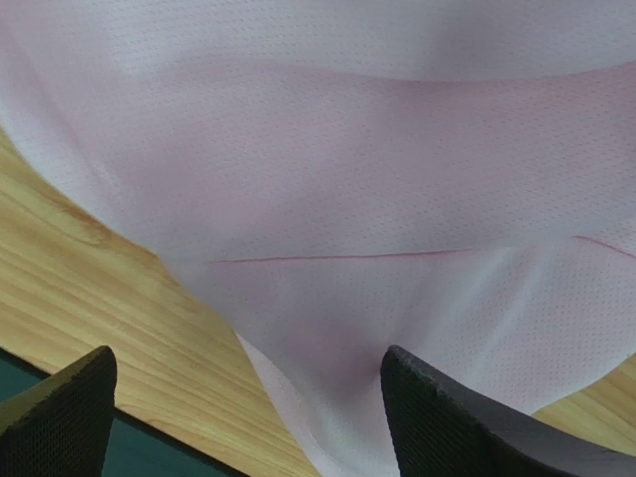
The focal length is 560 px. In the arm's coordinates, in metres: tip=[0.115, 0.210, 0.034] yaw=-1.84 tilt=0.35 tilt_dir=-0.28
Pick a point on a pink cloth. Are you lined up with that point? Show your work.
Pink cloth: at (470, 169)
Where the gripper would land: (251, 332)
Offset right in the picture: about 0.058 m
Offset up in the picture: about 0.043 m
Picture right, in the arm's axes = (cos(yaw), sin(yaw)) = (cos(-1.84), sin(-1.84)) = (-0.266, -0.964)
Picture up, in the arm's axes = (-sin(yaw), cos(yaw)) = (0.964, -0.266)
Move = offset right * picture right + offset up * picture up = 0.058 * (-0.266, -0.964) + 0.043 * (0.964, -0.266) = (0.026, -0.067) m
Target = tip + move = (0.115, 0.210) + (0.026, -0.067) = (0.141, 0.143) m
Distance to move = sqrt(0.026^2 + (-0.067)^2) = 0.072 m
Lined up (within 0.02 m)? 0.072 >= 0.02, so no
